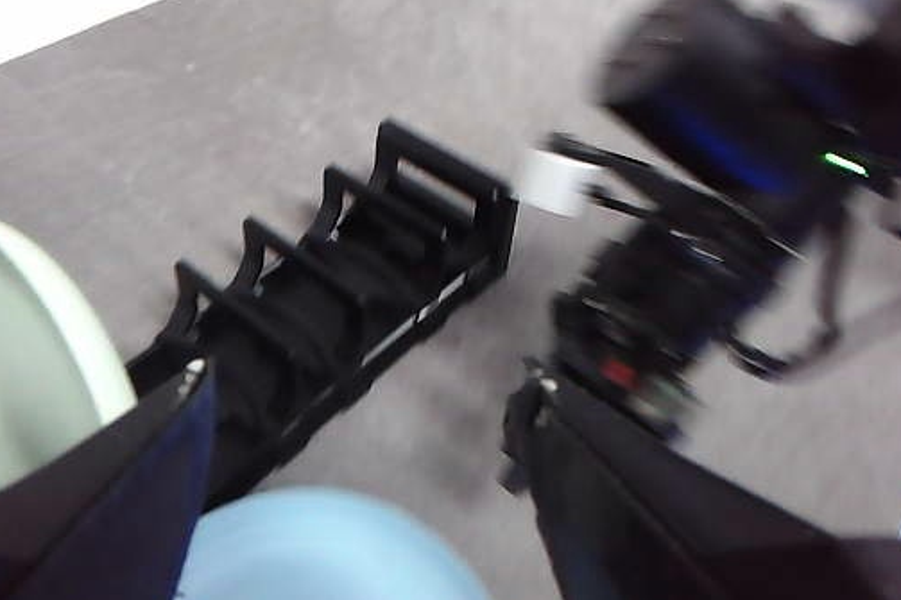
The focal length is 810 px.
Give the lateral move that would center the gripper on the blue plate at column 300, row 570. Left 3.5cm.
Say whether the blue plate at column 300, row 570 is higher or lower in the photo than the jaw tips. Lower.
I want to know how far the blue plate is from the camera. 42.9cm.
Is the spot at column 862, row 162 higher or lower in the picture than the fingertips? Higher.
